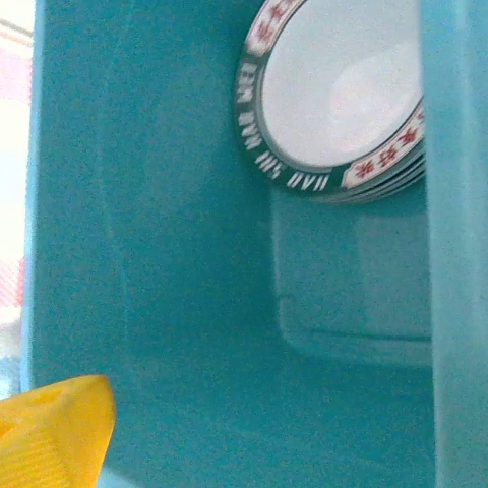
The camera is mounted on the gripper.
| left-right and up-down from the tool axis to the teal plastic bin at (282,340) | left 0.006 m; down 0.126 m |
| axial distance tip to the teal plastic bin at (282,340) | 0.172 m |
